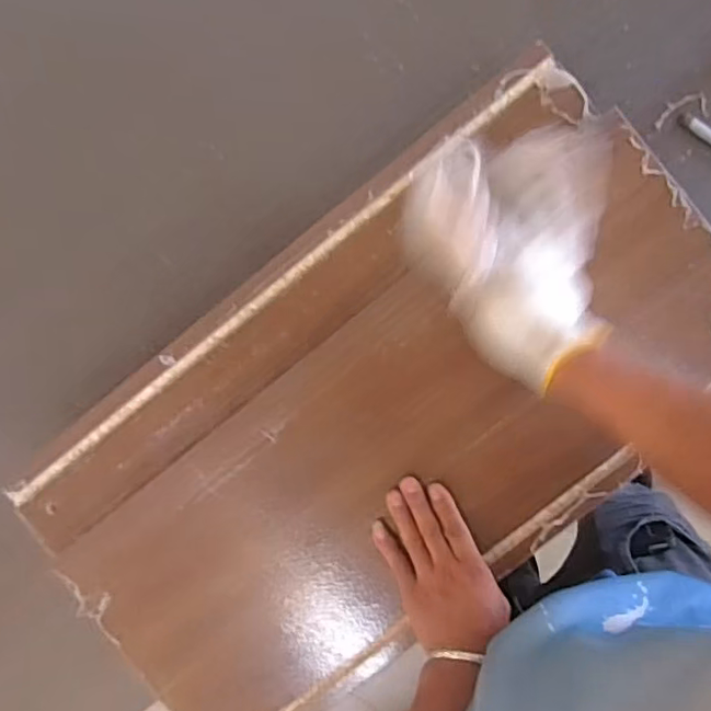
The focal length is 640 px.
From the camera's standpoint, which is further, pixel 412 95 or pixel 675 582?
pixel 412 95

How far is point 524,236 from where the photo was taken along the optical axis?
0.549 metres

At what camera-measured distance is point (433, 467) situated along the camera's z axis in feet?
1.946

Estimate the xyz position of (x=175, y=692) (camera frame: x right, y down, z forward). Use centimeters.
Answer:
(-16.9, 32.7, 63.4)

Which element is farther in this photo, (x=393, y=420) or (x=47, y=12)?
(x=47, y=12)

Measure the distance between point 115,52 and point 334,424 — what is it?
478 mm

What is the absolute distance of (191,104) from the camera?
76.1 cm

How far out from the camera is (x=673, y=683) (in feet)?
0.972

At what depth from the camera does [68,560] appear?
66.7cm

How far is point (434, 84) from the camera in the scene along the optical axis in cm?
73.0

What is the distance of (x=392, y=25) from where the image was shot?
28.42 inches

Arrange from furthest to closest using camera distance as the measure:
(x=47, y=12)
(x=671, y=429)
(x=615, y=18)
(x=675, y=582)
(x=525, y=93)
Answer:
(x=47, y=12) → (x=615, y=18) → (x=525, y=93) → (x=675, y=582) → (x=671, y=429)

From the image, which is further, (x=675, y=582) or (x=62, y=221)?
(x=62, y=221)

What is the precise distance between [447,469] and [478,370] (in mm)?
98

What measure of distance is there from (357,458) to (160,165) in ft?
1.350

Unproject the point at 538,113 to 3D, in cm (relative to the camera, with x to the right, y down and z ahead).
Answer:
(17.5, -22.7, 59.5)

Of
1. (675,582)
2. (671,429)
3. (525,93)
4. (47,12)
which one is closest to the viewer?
(671,429)

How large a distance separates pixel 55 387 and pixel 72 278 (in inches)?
5.06

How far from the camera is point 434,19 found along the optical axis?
0.715m

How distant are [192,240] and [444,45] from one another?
362mm

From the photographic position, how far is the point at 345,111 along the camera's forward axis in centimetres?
75.4

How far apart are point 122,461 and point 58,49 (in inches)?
17.81

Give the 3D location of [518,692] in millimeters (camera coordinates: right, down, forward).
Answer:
(108, 223, 399)
